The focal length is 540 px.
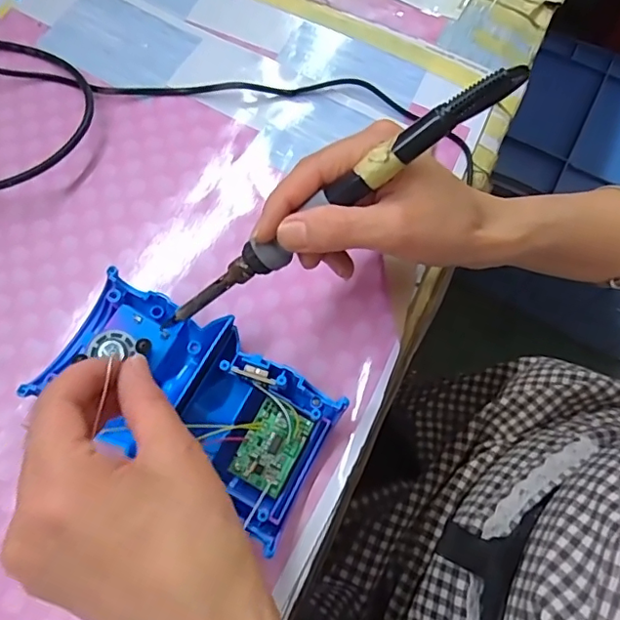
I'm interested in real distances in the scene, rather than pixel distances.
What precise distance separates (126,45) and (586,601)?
0.464 meters

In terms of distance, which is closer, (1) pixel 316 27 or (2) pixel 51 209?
(2) pixel 51 209

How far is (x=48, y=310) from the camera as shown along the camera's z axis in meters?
0.345

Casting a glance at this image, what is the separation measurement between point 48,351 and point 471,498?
32.3 cm

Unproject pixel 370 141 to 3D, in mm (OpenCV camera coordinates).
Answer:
(29, -81, 253)

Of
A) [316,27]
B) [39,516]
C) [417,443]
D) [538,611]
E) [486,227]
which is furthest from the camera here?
[417,443]

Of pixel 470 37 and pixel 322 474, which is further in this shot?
pixel 470 37

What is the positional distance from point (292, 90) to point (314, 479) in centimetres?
26.6

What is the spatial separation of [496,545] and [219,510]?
0.243m

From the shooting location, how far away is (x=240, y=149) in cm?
37.5

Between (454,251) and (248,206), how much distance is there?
0.155 m

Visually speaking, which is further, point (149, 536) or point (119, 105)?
point (119, 105)

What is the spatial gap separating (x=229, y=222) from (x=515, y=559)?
0.941 ft

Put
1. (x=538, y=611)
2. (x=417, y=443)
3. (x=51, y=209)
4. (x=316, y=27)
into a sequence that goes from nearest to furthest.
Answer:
(x=538, y=611)
(x=51, y=209)
(x=316, y=27)
(x=417, y=443)

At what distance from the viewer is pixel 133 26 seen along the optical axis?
1.324ft

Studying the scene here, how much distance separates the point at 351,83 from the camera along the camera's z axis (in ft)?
1.254

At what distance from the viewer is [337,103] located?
38.4cm

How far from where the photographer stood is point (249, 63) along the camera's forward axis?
395 mm

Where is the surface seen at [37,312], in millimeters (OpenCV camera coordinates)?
(-170, 1, 345)

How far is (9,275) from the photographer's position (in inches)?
13.80

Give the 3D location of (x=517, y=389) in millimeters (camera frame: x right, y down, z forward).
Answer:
(188, 70, 500)

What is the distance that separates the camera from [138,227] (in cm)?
35.9

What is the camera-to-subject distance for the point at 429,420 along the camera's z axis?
1.689ft
